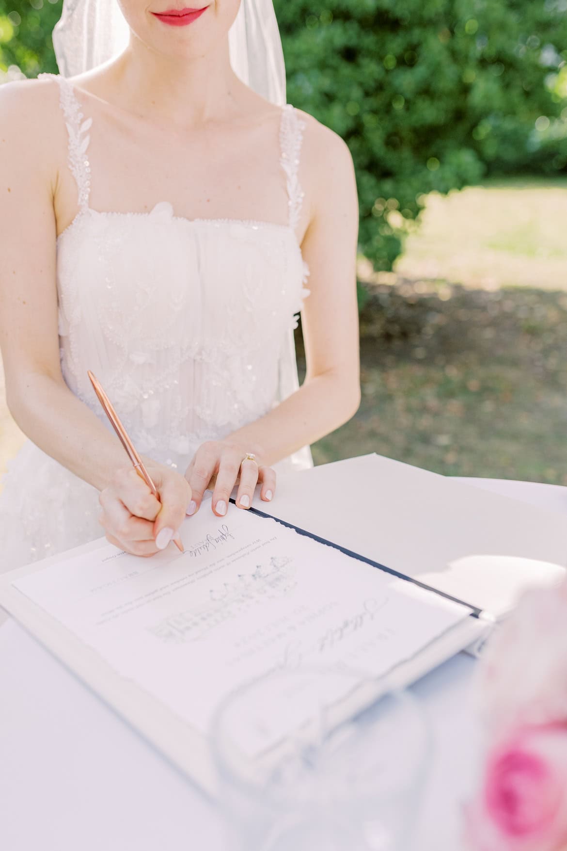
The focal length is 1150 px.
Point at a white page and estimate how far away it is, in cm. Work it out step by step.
Position in the image: (236, 610)
Edges: (12, 583), (467, 614)
Size in the image = sqrt((467 - 12)**2 + (614 - 583)**2) = 456 px
Physical size ~ 30.5 cm
Distance from the camera = focal length * physical size / size in the image = 1150 * 30.5 / 456 = 76.9 cm
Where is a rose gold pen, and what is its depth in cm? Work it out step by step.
Position in the image: (127, 444)
Edges: (88, 369), (183, 552)
Size in the image = sqrt((183 - 88)**2 + (552 - 369)**2) = 206 px
Physical size ~ 15.2 cm
Distance from the camera = focal length * physical size / size in the image = 1150 * 15.2 / 206 = 84.9 cm
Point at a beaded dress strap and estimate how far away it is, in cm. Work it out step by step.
Position in the image: (75, 138)
Edges: (64, 76), (87, 206)
Size in the image = sqrt((87 - 64)**2 + (206 - 76)**2) = 132 px
Physical size ~ 12.8 cm
Distance from the camera = focal length * physical size / size in the image = 1150 * 12.8 / 132 = 111.5 cm
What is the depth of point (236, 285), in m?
1.179
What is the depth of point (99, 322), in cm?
114.5
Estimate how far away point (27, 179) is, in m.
1.092
